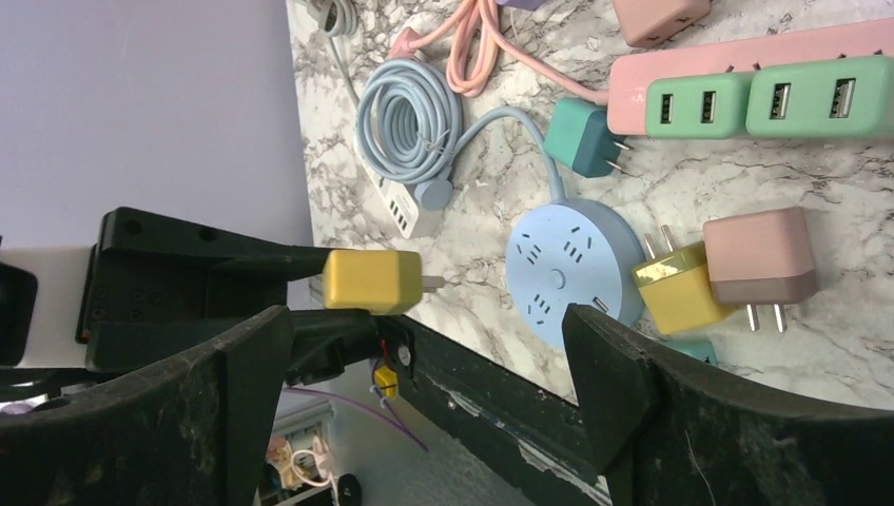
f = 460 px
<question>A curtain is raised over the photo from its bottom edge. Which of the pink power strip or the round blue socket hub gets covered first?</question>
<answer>the round blue socket hub</answer>
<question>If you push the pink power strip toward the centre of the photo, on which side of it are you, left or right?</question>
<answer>right</answer>
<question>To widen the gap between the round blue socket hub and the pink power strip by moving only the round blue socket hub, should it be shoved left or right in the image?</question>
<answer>left</answer>
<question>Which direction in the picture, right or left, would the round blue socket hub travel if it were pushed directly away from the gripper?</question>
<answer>right</answer>
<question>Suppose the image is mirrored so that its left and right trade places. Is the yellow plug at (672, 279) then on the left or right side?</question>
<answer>left</answer>
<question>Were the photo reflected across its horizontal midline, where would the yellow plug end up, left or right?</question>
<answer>right</answer>
